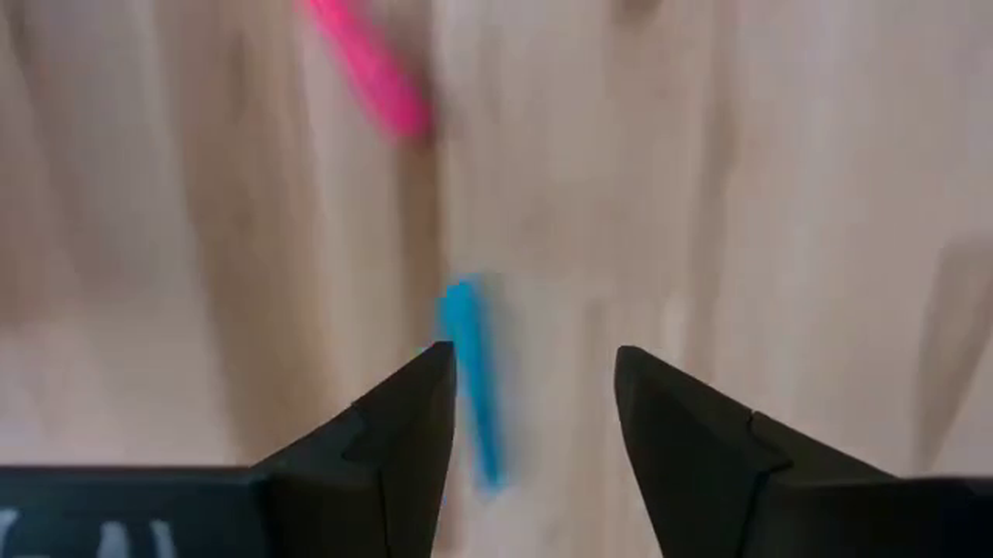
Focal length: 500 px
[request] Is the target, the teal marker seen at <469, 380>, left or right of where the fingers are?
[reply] Left
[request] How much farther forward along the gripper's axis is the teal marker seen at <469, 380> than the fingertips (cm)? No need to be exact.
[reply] Around 7 cm
